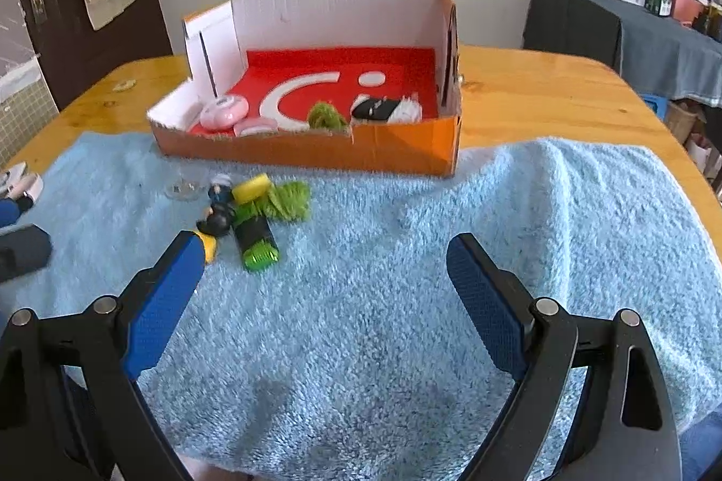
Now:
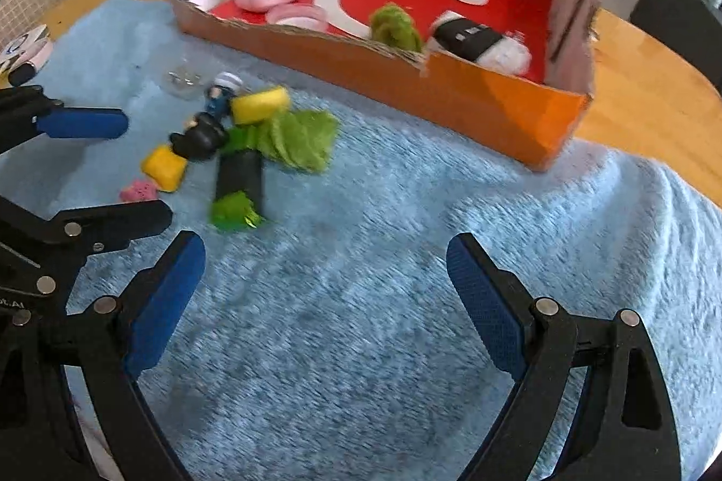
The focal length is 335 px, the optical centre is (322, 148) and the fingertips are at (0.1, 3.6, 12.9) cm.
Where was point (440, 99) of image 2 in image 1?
[367, 154]
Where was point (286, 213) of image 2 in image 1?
[293, 248]
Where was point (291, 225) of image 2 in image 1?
[299, 253]
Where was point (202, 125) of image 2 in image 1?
[218, 210]
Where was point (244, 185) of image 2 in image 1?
[261, 236]
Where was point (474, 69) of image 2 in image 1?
[383, 127]
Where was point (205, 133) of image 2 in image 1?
[222, 215]
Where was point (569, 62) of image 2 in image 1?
[450, 102]
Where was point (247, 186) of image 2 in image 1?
[264, 236]
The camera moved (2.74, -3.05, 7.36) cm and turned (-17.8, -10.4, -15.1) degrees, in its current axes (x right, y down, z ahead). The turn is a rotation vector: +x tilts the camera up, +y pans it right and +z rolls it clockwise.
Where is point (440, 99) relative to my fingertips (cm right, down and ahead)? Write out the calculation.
Same point in image 1: (367, 154)
Lens distortion: too large to triangulate
Depth ≈ 13.9 cm
Right of the camera ≈ 5.2 cm
Down from the camera ≈ -2.1 cm
Offset = (right, down, depth) - fingertips = (5.2, -2.1, 13.9) - (0.1, 3.6, 12.9) = (5.1, -5.7, 1.0) cm
Between the fingers? no
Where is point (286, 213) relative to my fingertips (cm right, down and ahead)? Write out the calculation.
Same point in image 1: (293, 248)
Lens distortion: small
Without the rotation = (293, 248) rotated by (17.8, 10.4, 15.1) degrees = (343, 139)
Shift in y = 139 - 213 = -74 px
Pixels from centre = 139 - 148 = -9 px
Depth = (focal length × move down - pixels from centre × move ahead) / shift = (335 × (-3.05) - (-9) × 7.36) / (-74) = (-1021.75 - (-66.24)) / (-74) = -955.51 / (-74) = 12.9 cm
Right of the camera = (x - centre x) × depth / focal length = (286 - 322) × 12.9 / 335 = -1.4 cm
Down from the camera = (y - centre y) × depth / focal length = (213 - 148) × 12.9 / 335 = 2.5 cm
Offset = (right, down, depth) - fingertips = (-1.4, 2.5, 12.9) - (0.1, 3.6, 12.9) = (-1.5, -1.1, 0.0) cm
Between the fingers? maybe
